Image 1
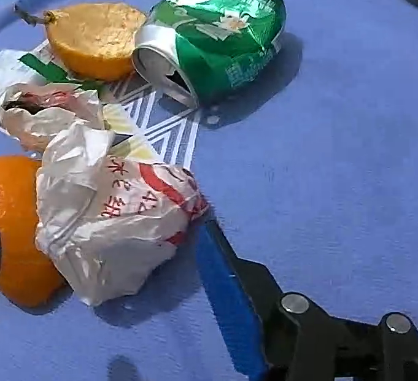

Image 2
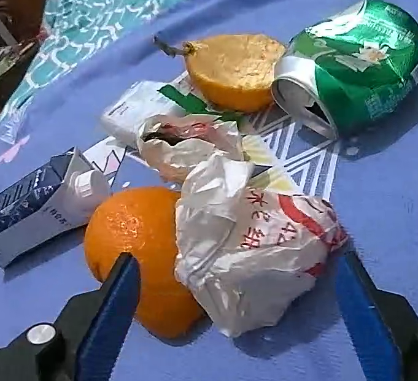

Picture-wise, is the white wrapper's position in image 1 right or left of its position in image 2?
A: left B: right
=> A
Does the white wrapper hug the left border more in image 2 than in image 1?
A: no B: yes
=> A
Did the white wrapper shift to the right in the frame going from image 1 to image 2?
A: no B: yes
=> B
